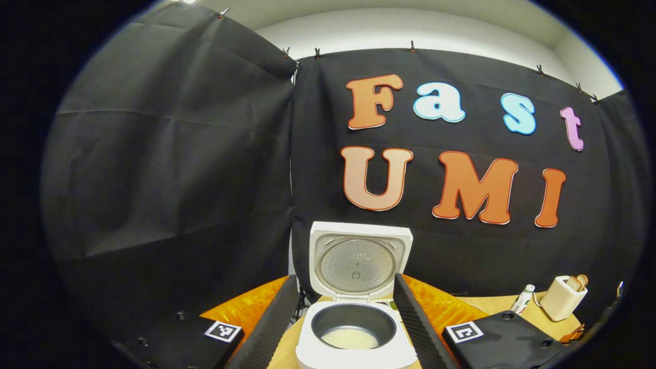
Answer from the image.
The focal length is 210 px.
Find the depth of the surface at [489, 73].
0.640 meters.
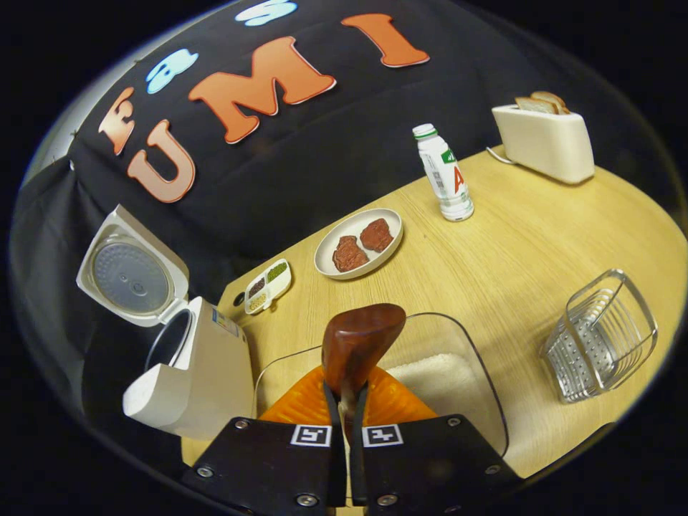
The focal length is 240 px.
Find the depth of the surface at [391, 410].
0.081 meters.
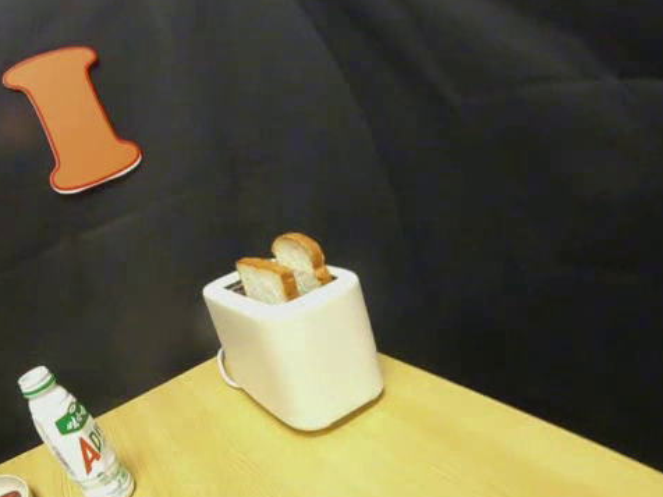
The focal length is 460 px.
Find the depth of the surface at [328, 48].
0.874 meters.
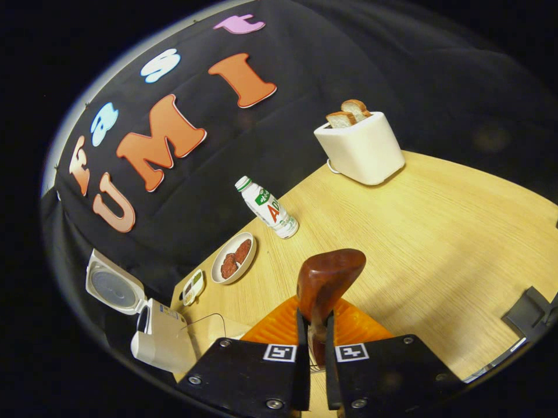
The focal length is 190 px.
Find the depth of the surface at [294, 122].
0.651 meters.
